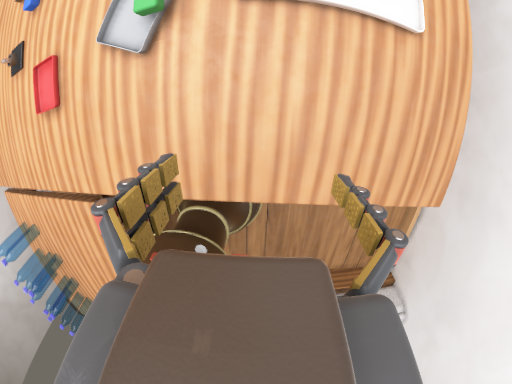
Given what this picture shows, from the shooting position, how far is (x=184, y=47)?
0.329 m

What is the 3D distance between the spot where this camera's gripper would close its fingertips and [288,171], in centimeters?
29.6

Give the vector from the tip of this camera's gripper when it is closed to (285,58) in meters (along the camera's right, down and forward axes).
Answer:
(0.057, -0.248, 0.171)

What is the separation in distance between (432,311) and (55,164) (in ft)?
7.097

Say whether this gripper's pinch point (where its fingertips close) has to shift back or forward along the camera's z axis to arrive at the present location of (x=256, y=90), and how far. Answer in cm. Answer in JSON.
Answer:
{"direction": "forward", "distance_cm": 20.5}

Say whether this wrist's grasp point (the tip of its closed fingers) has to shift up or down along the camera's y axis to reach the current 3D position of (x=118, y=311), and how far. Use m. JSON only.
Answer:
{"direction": "down", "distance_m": 0.040}

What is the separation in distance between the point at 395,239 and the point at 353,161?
0.389 m

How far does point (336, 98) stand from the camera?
37.1 centimetres

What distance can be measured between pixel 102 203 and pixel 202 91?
14.09 inches

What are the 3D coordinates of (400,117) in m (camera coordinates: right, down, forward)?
(0.334, -0.172, 0.375)

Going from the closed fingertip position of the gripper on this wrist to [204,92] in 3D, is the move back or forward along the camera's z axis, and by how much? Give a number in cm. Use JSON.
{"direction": "forward", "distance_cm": 20.8}

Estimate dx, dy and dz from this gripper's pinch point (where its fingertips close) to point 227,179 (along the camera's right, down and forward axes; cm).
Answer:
(-6.5, -1.9, 29.9)

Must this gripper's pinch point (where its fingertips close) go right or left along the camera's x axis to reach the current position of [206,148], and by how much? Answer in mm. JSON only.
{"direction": "left", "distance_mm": 107}

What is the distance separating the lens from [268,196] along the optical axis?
485mm

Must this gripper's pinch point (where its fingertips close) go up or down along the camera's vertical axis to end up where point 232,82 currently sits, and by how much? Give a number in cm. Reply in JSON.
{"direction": "up", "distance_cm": 20.6}

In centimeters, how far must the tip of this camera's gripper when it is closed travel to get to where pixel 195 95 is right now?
30.8

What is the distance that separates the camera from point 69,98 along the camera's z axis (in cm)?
36.2

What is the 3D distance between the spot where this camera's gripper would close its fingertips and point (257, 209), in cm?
100.8

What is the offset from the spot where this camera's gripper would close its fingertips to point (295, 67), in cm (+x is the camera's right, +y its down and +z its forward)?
(7.7, -23.3, 17.9)

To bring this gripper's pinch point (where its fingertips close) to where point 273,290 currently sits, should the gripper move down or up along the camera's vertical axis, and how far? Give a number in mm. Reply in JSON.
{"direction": "down", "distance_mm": 24}
